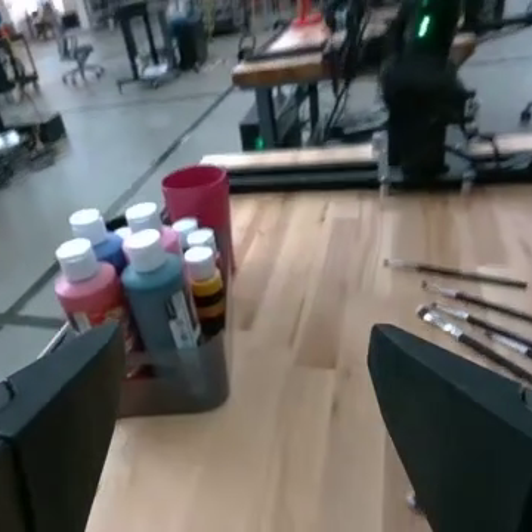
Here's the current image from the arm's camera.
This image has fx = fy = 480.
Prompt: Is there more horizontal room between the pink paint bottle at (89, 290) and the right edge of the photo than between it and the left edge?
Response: Yes

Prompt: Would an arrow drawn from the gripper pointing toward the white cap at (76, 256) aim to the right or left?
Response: Left

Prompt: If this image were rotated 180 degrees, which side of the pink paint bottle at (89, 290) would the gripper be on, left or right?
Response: Left

